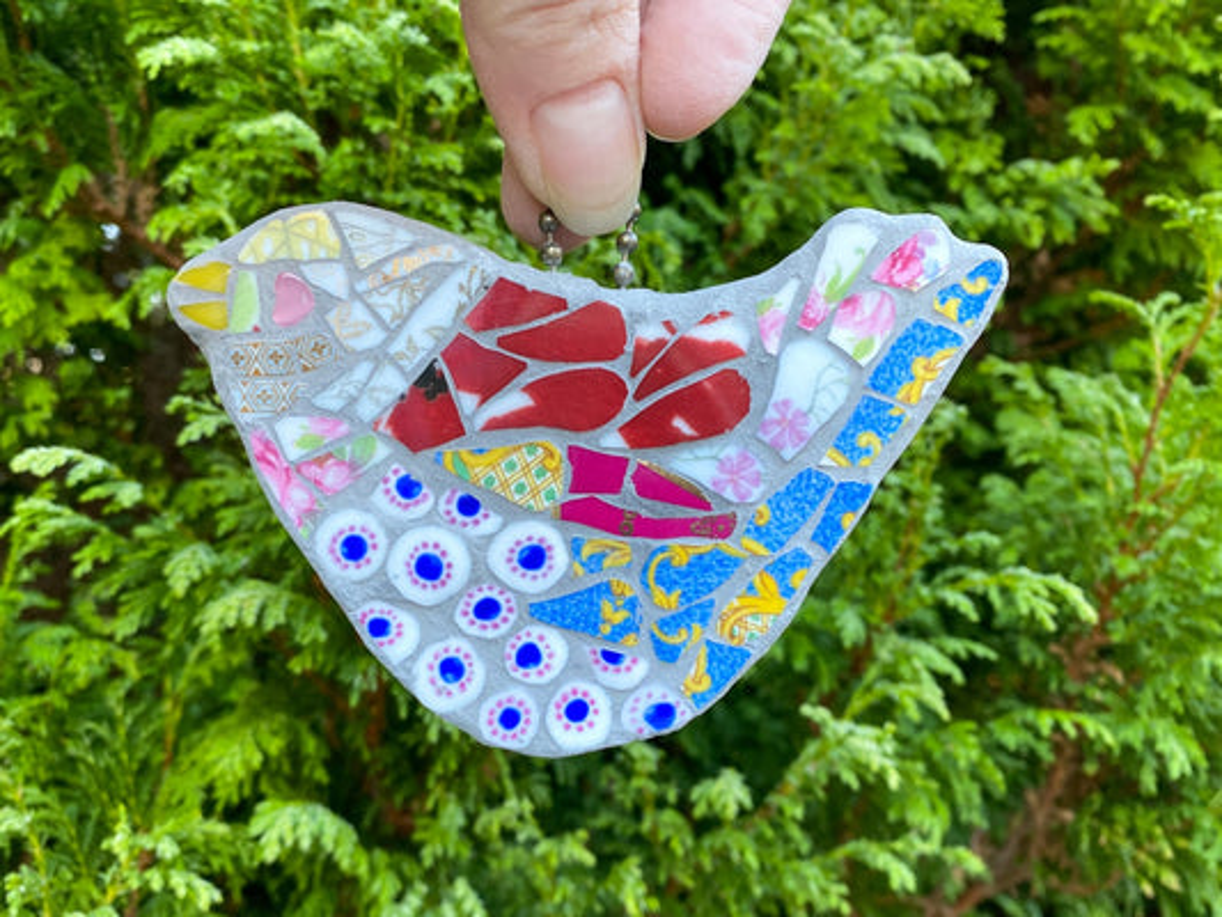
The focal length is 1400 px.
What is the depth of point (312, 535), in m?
0.172
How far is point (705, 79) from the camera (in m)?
0.155
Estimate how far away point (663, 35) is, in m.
0.153
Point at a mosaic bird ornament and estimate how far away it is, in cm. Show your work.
Pixel: (576, 445)
Edges: (253, 452), (913, 432)
Size in pixels = √((913 - 253)² + (452 - 432)²) = 660 px
Actual size ≈ 8.2 cm
Depth = focal length × actual size / size in pixels = 1400 × 8.2 / 660 = 17.4 cm
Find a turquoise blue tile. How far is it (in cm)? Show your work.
Pixel: (592, 613)
Edges: (530, 606), (638, 620)
Size in pixels = √((638 - 530)² + (620 - 606)²) = 109 px
Actual size ≈ 1.4 cm
Depth = focal length × actual size / size in pixels = 1400 × 1.4 / 109 = 18.0 cm
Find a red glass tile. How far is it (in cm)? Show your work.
Pixel: (560, 402)
Edges: (480, 418), (627, 390)
Size in pixels = √((627 - 480)² + (418 - 390)²) = 150 px
Actual size ≈ 1.9 cm
Depth = focal length × actual size / size in pixels = 1400 × 1.9 / 150 = 17.7 cm
